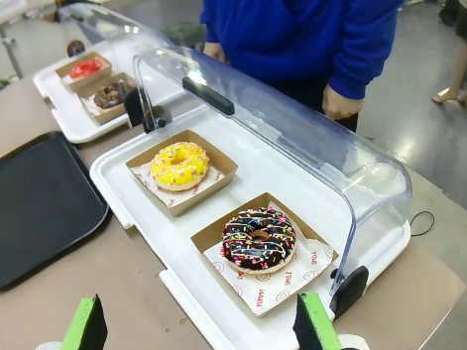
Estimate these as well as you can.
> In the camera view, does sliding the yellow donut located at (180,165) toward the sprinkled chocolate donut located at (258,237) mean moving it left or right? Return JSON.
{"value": "right"}
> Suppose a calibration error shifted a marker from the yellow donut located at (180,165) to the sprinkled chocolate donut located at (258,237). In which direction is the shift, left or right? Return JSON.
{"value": "right"}
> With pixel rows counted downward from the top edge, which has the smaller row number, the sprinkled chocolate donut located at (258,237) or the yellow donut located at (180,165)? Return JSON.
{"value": "the yellow donut"}
